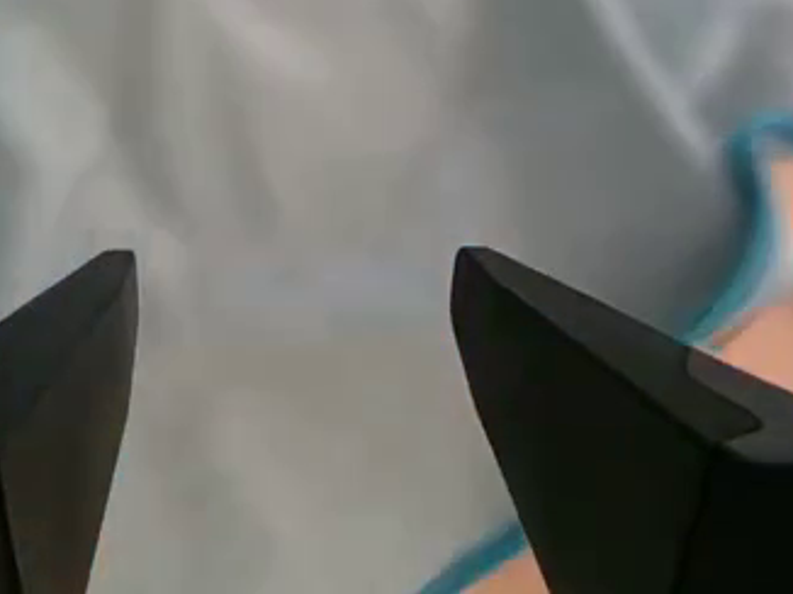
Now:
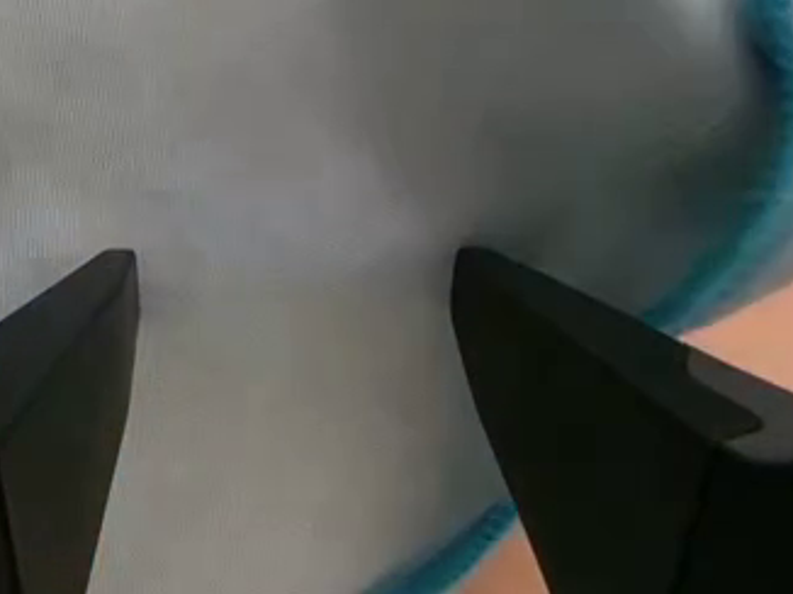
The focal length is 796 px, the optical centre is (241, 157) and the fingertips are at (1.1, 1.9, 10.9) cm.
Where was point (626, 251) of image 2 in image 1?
[641, 307]
